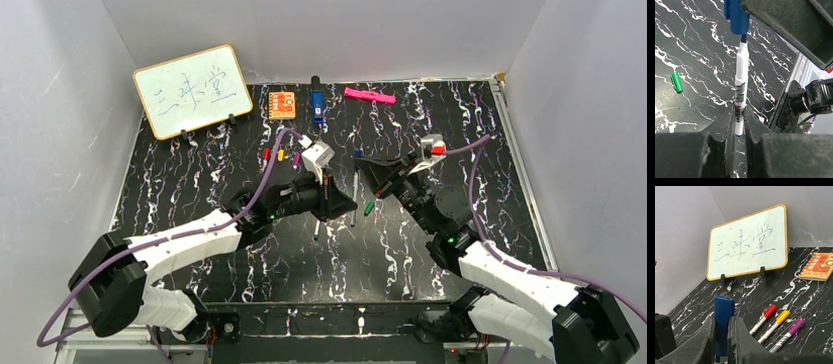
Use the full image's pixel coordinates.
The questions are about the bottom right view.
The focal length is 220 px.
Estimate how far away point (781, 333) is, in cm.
47.8
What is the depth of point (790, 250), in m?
0.731
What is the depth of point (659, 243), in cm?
76.6
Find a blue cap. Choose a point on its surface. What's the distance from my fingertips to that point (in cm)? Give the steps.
Where the fingertips would meet: pixel (724, 321), depth ≈ 14.9 cm
Blue cap: pixel (723, 314), depth ≈ 14.4 cm
Forward = object depth - fingertip depth = 14.4 - 14.9 = -0.5 cm
Right of the fingertips ≈ 0.0 cm
Down from the fingertips ≈ -0.5 cm
Straight-line distance = sqrt(forward^2 + right^2 + down^2) = sqrt((-0.5)^2 + 0.0^2 + (-0.5)^2) = 0.7 cm
